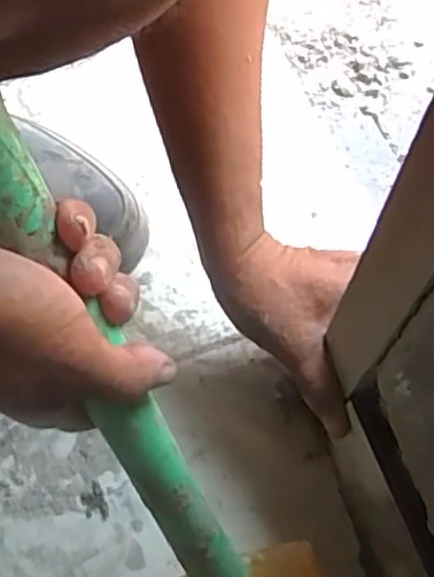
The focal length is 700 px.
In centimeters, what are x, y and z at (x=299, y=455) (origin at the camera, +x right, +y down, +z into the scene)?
(5.3, 10.9, 45.2)

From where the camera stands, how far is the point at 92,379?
0.250 m

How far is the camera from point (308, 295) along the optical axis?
0.393m

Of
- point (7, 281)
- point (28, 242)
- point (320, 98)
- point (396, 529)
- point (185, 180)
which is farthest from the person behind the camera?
point (320, 98)

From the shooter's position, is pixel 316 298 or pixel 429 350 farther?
pixel 316 298

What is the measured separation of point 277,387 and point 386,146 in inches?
10.75

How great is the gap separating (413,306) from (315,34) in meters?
0.478

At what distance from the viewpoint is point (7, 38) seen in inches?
10.25

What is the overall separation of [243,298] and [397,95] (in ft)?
1.150

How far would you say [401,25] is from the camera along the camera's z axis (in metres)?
0.690

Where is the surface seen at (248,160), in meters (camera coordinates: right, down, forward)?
(0.018, -0.072, 0.394)

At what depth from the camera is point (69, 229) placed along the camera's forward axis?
10.38 inches

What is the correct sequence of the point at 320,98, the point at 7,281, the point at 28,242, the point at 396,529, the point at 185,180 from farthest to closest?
the point at 320,98
the point at 185,180
the point at 396,529
the point at 28,242
the point at 7,281

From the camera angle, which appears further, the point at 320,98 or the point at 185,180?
the point at 320,98

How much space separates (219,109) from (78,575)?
0.285m

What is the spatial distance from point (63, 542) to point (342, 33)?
0.524 meters

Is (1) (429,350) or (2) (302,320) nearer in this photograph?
(1) (429,350)

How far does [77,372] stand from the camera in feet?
0.805

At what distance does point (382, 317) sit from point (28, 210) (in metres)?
0.156

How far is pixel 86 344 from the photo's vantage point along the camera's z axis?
0.247 metres

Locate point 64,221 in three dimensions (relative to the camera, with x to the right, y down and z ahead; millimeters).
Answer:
(-57, -25, 264)

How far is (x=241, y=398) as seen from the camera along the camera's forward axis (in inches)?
18.65

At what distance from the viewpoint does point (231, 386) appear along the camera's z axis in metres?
0.477
